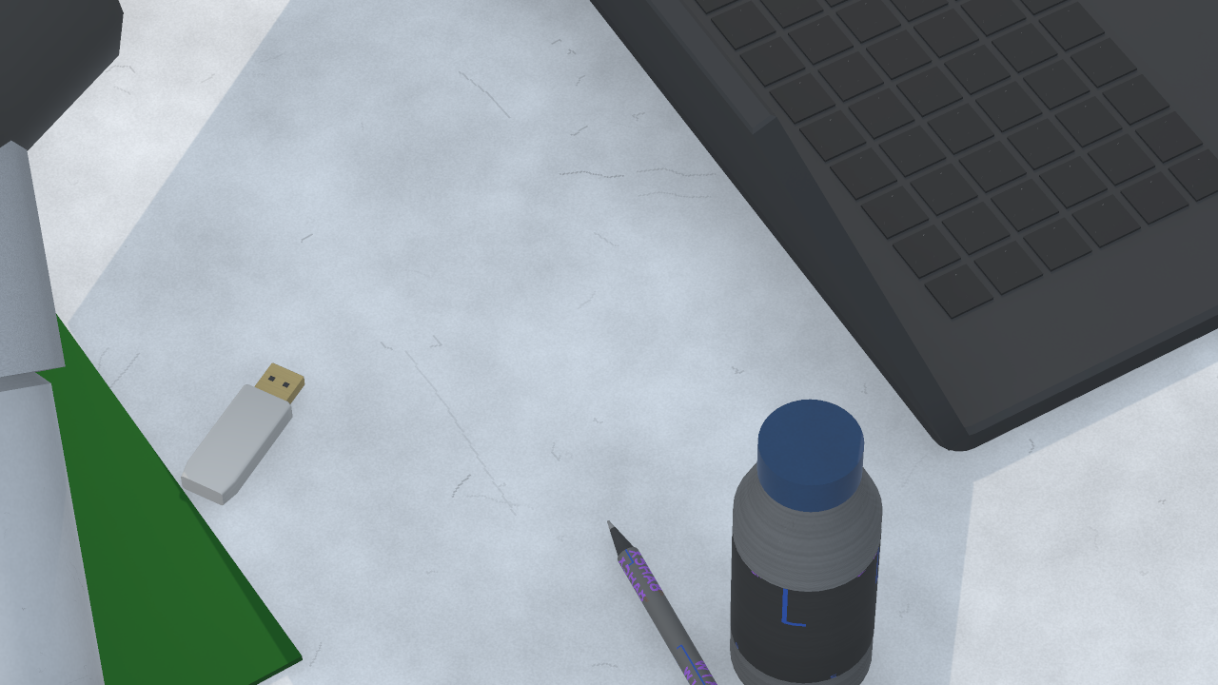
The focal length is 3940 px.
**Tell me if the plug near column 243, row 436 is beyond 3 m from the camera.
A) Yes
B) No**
B) No

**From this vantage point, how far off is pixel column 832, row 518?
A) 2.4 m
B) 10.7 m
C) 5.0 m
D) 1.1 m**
D) 1.1 m

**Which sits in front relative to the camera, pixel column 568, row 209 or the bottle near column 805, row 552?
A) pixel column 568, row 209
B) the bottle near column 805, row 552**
B) the bottle near column 805, row 552

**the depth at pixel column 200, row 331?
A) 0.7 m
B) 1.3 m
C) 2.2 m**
B) 1.3 m

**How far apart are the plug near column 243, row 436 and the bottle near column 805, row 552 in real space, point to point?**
0.2 m

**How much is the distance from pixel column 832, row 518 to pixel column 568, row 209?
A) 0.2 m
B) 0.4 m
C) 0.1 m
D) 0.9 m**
A) 0.2 m

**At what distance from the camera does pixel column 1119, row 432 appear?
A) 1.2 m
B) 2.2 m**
A) 1.2 m

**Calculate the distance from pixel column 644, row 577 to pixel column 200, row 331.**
0.2 m

